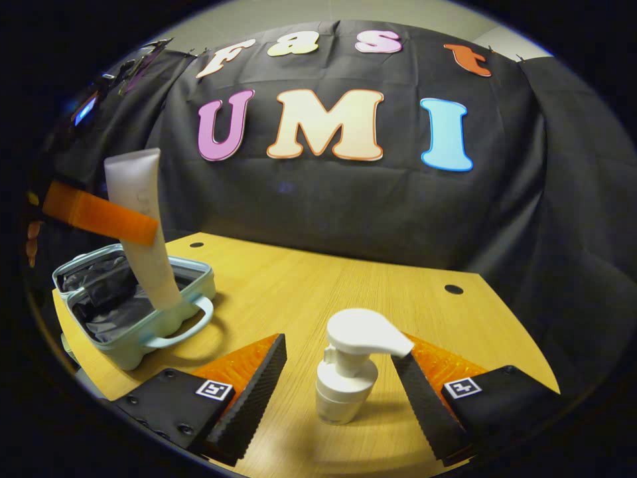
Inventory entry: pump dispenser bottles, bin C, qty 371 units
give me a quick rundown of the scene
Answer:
A gripper with black and orange fingers is over a wooden table, with a white pump bottle between the fingers. To the left is an open pale blue case with a white tube standing at it and another orange finger-like piece next to the tube. Behind the table hangs a dark cloth with colorful letters spelling "Fast UMI".
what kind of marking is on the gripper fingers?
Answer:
Each one carries a small square black-and-white fiducial-style tag.
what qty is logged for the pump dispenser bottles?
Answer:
The logged quantity is 371 units.
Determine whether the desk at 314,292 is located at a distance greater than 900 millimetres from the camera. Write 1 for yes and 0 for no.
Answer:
0
